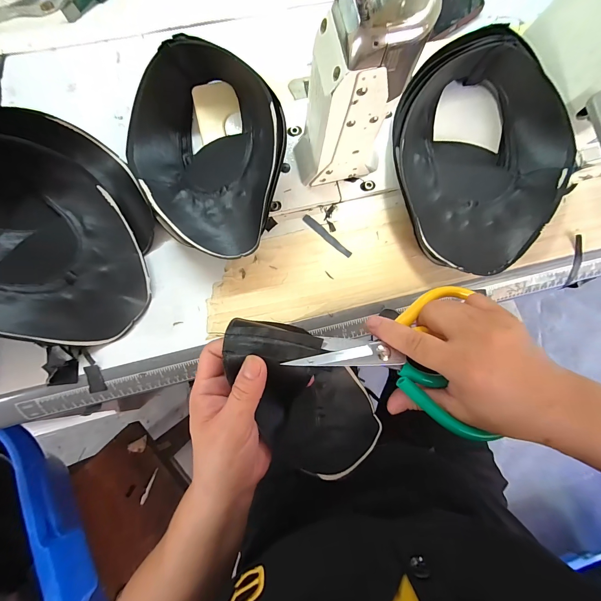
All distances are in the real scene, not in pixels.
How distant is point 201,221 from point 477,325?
0.28m

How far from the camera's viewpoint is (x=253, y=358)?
213 millimetres

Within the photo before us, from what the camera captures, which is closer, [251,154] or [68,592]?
[251,154]

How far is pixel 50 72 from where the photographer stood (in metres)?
0.41

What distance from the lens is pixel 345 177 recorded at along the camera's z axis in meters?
0.35

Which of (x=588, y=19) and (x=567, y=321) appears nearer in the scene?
(x=588, y=19)

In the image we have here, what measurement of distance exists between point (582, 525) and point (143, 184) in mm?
1557

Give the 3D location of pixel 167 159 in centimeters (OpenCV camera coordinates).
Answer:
(-16.1, -17.0, 36.8)

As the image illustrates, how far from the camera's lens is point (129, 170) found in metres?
0.34

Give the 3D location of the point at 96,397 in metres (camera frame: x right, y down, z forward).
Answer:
(-0.220, 0.105, 0.328)

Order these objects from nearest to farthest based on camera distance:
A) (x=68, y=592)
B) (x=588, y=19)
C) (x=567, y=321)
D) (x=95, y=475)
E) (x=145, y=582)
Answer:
1. (x=145, y=582)
2. (x=588, y=19)
3. (x=68, y=592)
4. (x=95, y=475)
5. (x=567, y=321)

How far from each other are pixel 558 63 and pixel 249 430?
466 millimetres

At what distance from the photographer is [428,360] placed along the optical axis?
215 millimetres

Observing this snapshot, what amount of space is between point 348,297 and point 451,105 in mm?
272

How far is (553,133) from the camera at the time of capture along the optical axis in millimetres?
329

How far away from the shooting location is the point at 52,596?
1.173 feet

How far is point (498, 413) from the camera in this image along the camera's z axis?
0.20 m

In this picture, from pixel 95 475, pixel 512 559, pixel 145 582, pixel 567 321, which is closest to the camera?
pixel 512 559

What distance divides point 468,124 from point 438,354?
323 millimetres

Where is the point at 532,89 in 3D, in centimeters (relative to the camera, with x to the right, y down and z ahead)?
(25.3, -23.0, 33.1)

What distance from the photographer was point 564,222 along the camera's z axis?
354mm

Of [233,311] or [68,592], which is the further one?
[68,592]

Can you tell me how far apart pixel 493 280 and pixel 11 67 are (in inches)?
26.63
